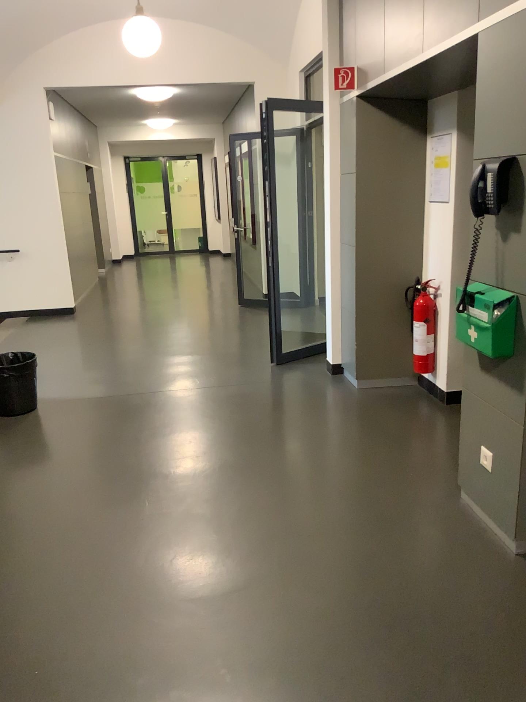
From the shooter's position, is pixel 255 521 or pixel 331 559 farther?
pixel 255 521

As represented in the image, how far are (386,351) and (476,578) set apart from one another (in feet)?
7.51

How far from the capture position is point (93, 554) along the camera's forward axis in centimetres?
254

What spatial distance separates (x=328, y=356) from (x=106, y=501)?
247cm

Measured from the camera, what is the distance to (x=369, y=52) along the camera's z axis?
3.54 m

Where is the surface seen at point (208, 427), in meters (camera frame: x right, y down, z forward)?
(-0.35, 0.56, 3.84)

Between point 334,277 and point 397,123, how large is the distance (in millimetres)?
1176

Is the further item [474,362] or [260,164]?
[260,164]

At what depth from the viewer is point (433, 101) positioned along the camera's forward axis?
3830 millimetres

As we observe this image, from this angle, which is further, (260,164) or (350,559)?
(260,164)

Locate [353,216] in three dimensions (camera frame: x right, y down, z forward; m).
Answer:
(0.65, -0.90, 4.15)

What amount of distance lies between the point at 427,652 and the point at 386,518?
0.81m

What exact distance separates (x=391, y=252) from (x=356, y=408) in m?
1.16

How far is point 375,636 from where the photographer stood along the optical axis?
2018 millimetres

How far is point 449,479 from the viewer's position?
9.92 ft

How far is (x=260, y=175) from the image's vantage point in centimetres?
483

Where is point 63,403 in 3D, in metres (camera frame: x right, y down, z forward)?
(-1.50, 0.45, 4.39)

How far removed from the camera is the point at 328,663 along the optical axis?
1914 millimetres

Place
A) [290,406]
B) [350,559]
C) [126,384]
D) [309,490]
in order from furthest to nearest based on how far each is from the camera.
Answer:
1. [126,384]
2. [290,406]
3. [309,490]
4. [350,559]

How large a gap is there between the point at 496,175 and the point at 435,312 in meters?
1.99

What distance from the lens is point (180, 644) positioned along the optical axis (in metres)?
2.02

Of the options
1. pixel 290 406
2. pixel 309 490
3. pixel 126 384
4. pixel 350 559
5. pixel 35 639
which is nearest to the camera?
pixel 35 639

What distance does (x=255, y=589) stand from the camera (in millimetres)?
2277
